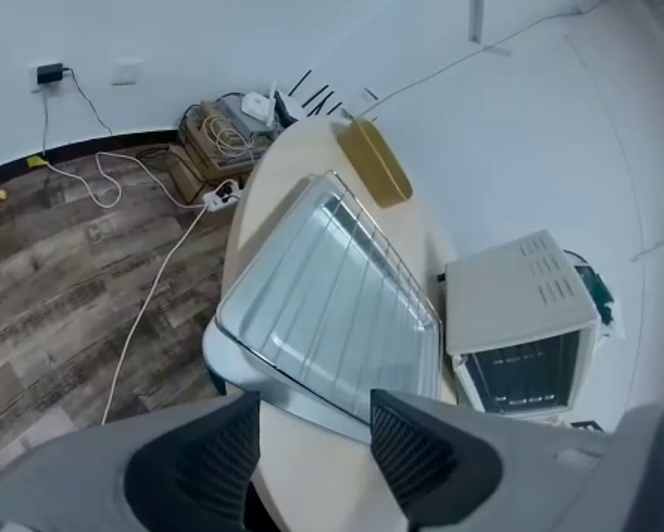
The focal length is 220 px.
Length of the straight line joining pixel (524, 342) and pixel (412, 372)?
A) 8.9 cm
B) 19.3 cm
B)
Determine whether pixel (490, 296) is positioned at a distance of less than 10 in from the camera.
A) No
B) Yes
A)
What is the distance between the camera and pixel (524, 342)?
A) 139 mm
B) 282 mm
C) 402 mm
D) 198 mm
B)
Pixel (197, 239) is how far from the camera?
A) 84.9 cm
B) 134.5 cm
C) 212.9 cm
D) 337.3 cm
A)
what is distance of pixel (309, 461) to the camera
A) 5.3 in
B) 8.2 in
A)
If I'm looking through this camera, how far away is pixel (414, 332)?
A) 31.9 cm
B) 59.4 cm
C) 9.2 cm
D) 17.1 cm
A)
